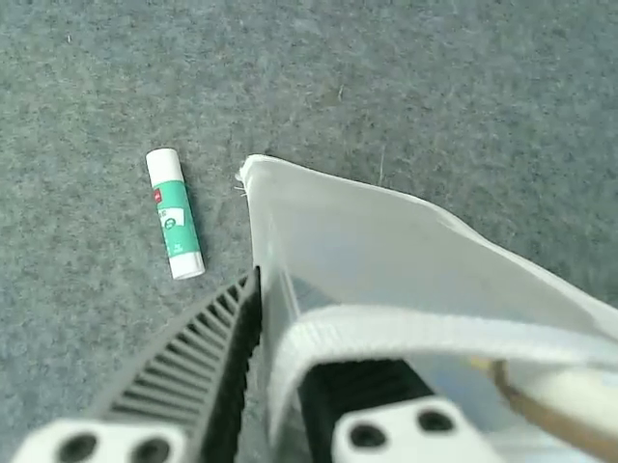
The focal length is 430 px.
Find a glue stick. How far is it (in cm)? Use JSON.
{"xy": [166, 177], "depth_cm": 27.6}
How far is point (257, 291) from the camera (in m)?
0.131
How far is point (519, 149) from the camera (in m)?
0.308
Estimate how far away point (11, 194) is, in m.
0.275
